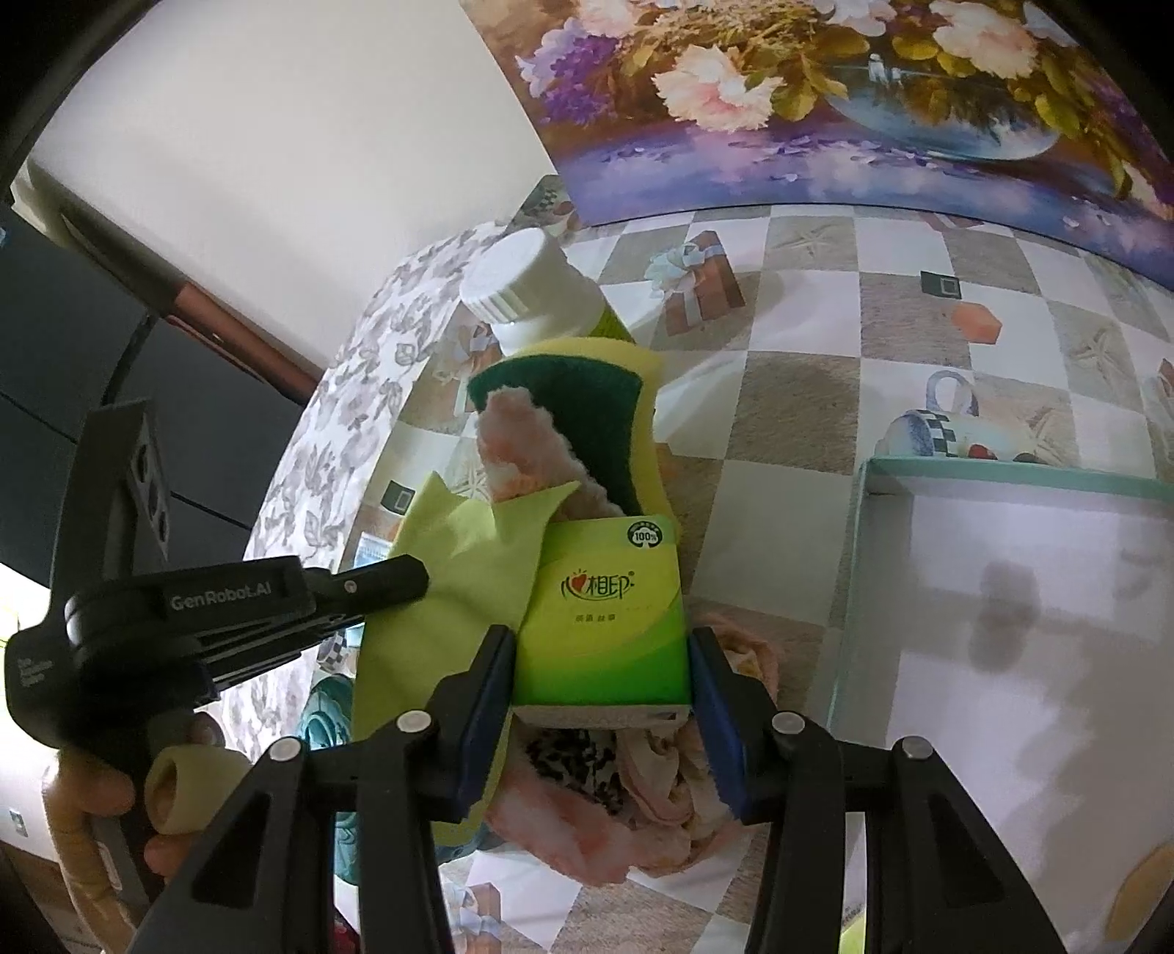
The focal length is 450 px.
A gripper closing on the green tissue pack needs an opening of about 1.7 inches.
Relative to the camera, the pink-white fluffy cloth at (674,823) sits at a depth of 5.2 inches.
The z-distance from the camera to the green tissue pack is 4.5 inches.
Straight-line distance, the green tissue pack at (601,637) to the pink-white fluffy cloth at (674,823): 3.3 inches.
